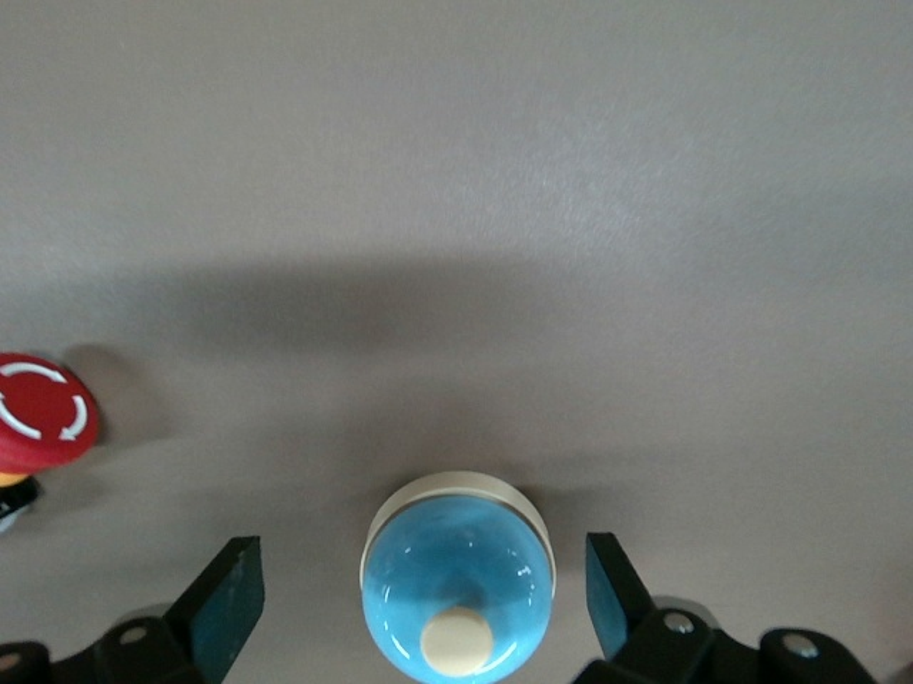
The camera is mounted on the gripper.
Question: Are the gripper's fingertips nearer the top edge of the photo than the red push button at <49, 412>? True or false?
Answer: False.

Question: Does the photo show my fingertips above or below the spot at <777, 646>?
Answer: Above.

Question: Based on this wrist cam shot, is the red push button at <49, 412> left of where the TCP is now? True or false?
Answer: True.

